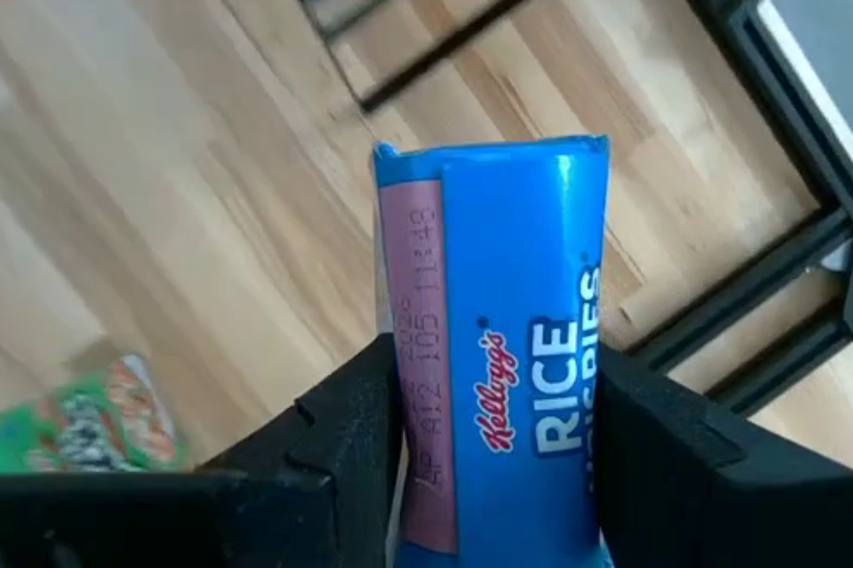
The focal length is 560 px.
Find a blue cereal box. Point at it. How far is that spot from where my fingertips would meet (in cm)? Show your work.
Where the fingertips would meet: at (493, 354), depth: about 10.9 cm
Blue cereal box: at (490, 205), depth: about 7.8 cm
Ahead = object depth - fingertip depth = 7.8 - 10.9 = -3.1 cm
Right of the fingertips: about -0.3 cm
Down from the fingertips: about -2.6 cm
Straight-line distance = sqrt(ahead^2 + right^2 + down^2) = sqrt((-3.1)^2 + (-0.3)^2 + (-2.6)^2) = 4.1 cm
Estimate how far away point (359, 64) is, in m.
0.337
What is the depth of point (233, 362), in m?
0.346
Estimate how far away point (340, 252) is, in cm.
34.5
